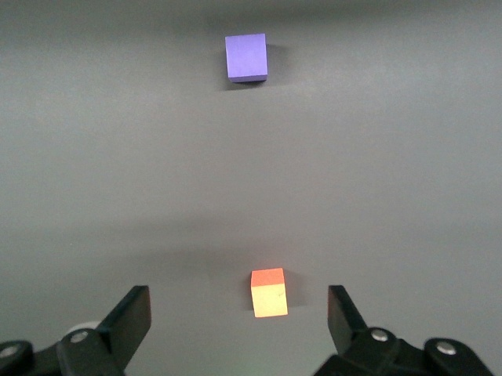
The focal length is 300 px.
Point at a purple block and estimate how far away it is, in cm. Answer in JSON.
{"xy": [246, 50], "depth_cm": 45.8}
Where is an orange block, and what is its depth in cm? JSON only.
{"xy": [267, 282], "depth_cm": 55.5}
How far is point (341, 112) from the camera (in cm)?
52.7
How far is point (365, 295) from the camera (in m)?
0.598
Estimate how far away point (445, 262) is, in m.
0.579
